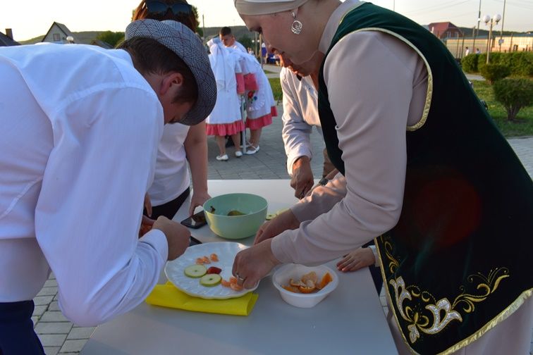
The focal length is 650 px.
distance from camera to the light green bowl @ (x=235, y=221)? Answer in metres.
2.00 metres
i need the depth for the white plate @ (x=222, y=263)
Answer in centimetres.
188 centimetres
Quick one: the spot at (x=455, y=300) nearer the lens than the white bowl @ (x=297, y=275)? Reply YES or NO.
YES
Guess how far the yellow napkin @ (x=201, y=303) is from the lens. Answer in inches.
65 inches
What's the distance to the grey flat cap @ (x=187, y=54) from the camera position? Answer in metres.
1.54 metres
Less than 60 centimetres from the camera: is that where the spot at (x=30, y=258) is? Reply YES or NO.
NO
